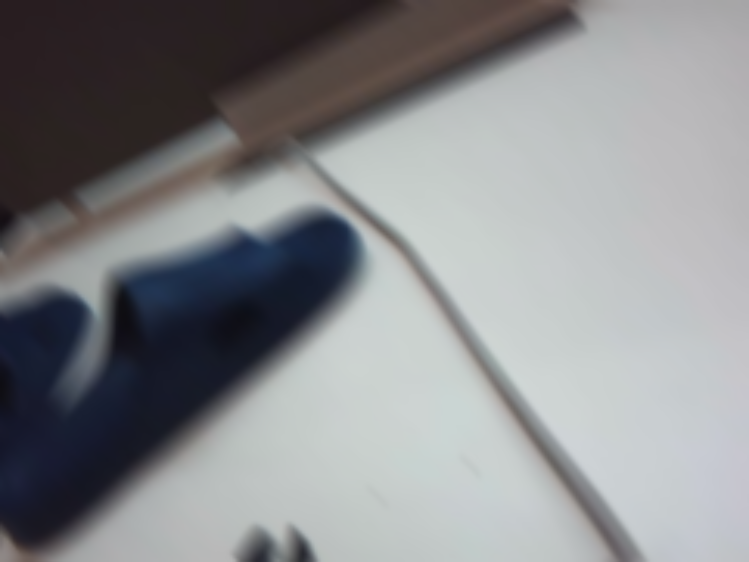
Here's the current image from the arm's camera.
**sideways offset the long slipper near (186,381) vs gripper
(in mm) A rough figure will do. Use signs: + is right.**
-82

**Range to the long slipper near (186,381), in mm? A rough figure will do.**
345

